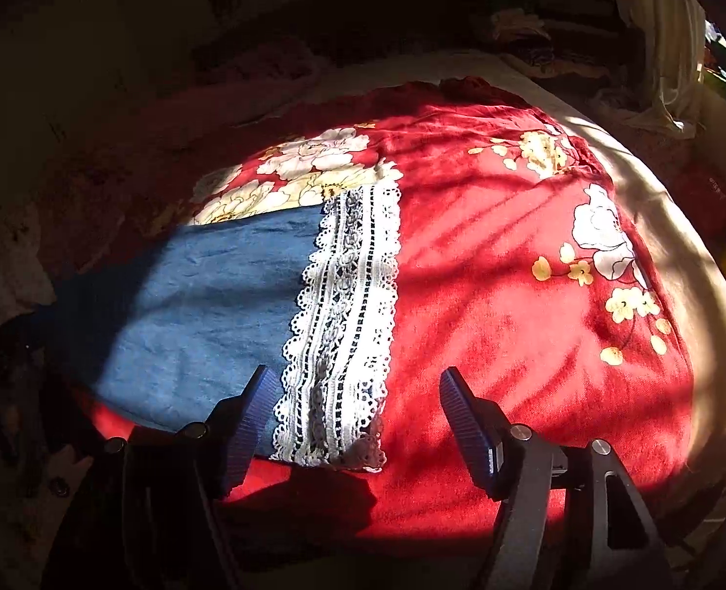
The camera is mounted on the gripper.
**Could you estimate how far the spot at pixel 190,113 is from the camera? Tell me briefly.**
Depth: 27 inches.

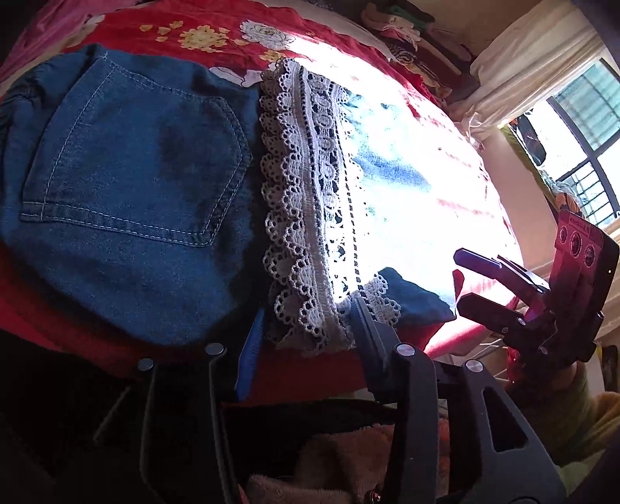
**Could you estimate how far the spot at pixel 181,239 is from the camera? Tell me briefly.**
Depth: 4 inches.

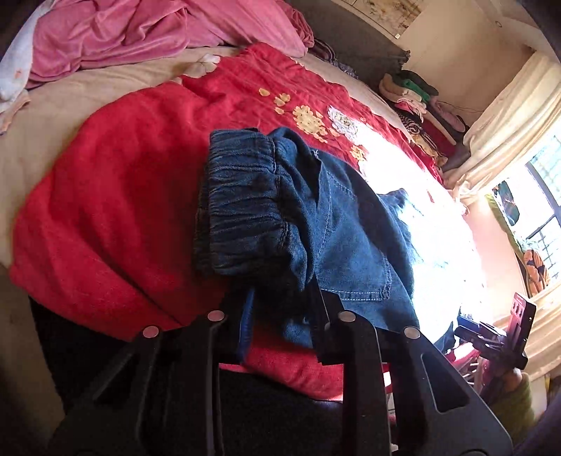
**Could you estimate how far the spot at pixel 254,96 is from the camera? Tell me briefly.**
Depth: 11 inches.

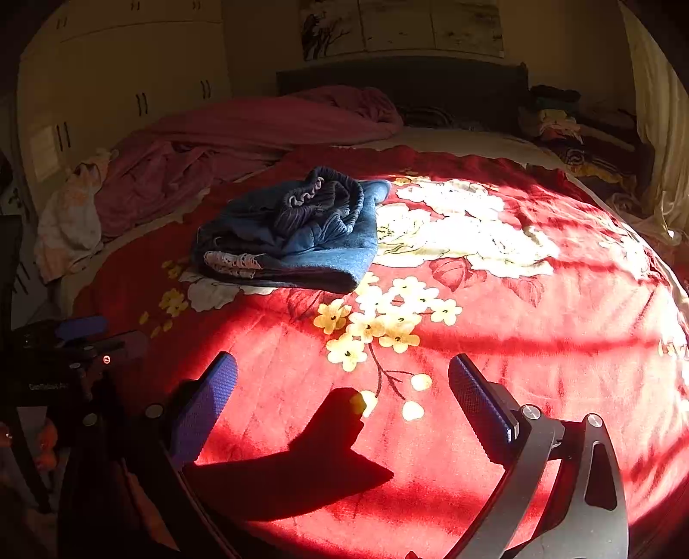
**Could you estimate how far the spot at pixel 190,474 is from the camera? Tell me briefly.**
Depth: 5 inches.

